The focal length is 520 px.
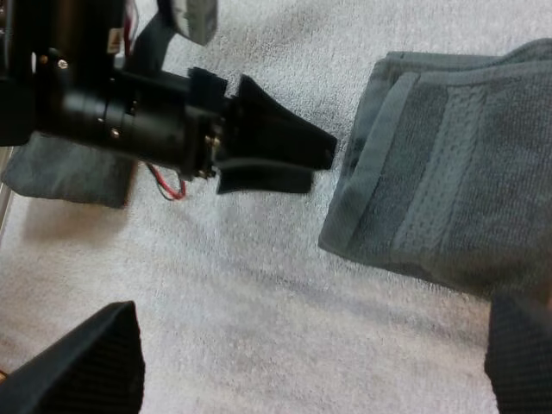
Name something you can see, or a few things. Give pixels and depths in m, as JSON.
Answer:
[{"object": "towel", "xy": [448, 172], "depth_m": 0.327}]

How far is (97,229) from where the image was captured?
0.517m

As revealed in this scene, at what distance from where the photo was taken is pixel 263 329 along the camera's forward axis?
0.397 metres

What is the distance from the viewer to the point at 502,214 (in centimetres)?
30.0

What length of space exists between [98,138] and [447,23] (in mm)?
261

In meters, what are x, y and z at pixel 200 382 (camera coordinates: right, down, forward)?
(-0.064, 0.132, 0.415)

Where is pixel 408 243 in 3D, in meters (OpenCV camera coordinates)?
(0.075, 0.017, 0.314)

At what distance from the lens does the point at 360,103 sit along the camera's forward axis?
392 millimetres

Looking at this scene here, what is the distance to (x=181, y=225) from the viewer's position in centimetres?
46.3

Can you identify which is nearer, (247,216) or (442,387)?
(442,387)

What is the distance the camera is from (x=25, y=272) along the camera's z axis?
1.839ft

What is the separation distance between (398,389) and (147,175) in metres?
0.300

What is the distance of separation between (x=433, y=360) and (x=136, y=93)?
0.244 m

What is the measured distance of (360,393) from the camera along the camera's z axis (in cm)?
34.8

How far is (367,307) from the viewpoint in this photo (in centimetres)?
35.9

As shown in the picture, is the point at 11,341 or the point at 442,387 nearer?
the point at 442,387

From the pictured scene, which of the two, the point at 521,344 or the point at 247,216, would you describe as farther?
the point at 247,216

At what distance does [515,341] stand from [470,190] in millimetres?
234
